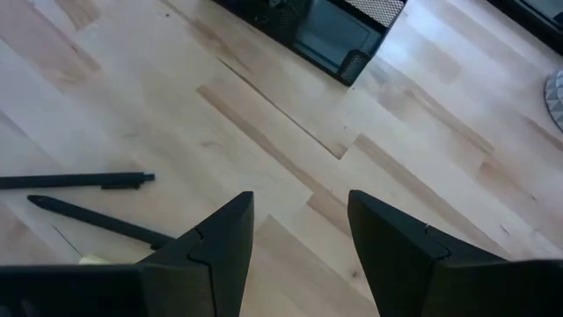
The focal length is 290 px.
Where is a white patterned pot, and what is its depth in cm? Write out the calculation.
Position in the image: (554, 84)
Endpoints: (554, 73), (554, 121)
Size in the image = 121 - 73 = 48 px
True size: about 6.4 cm
Distance from the camera = focal length * true size / size in the image = 290 * 6.4 / 48 = 38.7 cm
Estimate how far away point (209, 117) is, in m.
0.280
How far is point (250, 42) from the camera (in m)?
0.317
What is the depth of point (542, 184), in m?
0.330
